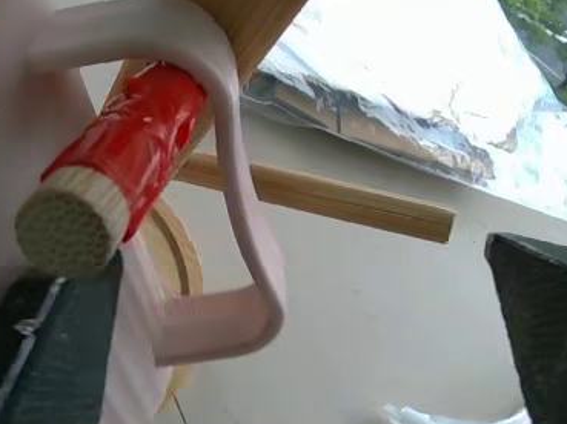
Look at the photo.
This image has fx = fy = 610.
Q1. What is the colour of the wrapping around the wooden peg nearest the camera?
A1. The wrapping around the peg is red.

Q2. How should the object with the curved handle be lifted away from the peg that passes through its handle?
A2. It should be held securely and moved slowly along the peg until the handle clears the end.

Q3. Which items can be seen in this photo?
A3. Pale pink handled object, wrapped peg, wooden pieces, clear plastic packaging, dark gripper fingers

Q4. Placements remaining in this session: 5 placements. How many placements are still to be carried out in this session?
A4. 5 placements

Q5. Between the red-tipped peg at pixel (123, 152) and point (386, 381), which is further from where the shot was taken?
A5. point (386, 381)

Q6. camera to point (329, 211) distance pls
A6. about 14.1 cm

